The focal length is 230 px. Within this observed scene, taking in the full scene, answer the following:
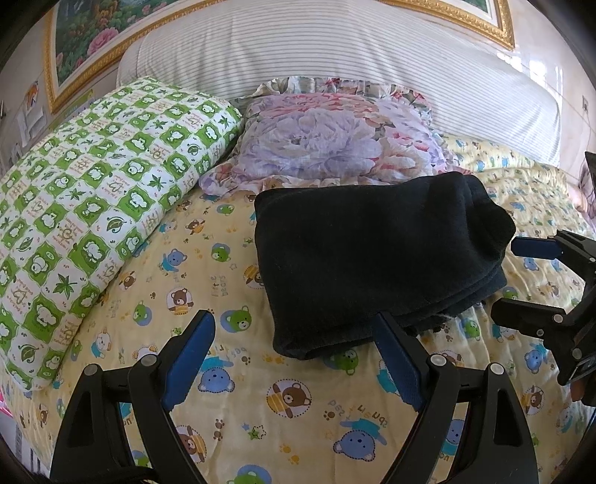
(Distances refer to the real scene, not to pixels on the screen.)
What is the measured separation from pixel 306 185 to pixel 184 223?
0.183 m

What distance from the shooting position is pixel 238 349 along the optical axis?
0.171m

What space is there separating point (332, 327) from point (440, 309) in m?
0.088

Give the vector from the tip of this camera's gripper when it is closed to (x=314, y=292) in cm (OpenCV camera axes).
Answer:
(1.4, -0.7, 1.7)

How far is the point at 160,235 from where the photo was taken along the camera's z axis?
286 mm

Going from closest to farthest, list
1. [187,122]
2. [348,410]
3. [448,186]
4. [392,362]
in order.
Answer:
[392,362], [348,410], [448,186], [187,122]

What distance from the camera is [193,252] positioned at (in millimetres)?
254

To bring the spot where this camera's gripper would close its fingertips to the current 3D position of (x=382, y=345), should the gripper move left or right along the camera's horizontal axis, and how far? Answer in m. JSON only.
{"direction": "right", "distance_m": 0.041}

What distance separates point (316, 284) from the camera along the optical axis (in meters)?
0.151

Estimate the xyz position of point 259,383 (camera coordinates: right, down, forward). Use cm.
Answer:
(-2.5, 9.9, 15.0)

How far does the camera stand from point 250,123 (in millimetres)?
387

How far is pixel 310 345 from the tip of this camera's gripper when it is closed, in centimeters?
2.9

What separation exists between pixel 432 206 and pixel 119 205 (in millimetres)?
353

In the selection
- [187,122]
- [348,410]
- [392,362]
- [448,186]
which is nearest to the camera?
[392,362]

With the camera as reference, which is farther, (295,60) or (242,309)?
(295,60)

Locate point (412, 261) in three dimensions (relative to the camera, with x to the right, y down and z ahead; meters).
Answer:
(0.087, 0.009, 0.151)

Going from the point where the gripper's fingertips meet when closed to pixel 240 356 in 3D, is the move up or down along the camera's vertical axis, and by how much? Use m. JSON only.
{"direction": "down", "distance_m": 0.050}

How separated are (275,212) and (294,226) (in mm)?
25

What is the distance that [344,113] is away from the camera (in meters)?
0.331

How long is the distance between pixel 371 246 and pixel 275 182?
200 mm

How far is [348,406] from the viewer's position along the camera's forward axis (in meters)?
0.132

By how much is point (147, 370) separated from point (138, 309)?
0.585 feet

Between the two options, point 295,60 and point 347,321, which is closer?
point 347,321

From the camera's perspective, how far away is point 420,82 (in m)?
0.362

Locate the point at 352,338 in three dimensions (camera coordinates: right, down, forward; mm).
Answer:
(37, 56, 135)

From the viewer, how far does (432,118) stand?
0.409 meters

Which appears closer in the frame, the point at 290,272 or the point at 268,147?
the point at 290,272
